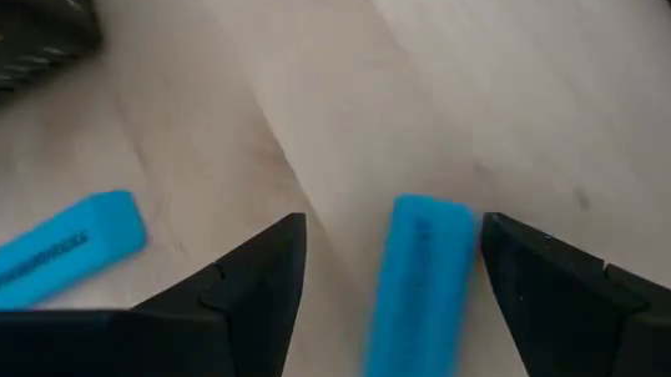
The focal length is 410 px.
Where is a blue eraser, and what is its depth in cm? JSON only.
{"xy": [94, 234], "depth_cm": 13.4}
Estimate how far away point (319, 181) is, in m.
0.127
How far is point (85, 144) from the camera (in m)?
0.150
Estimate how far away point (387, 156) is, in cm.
12.3
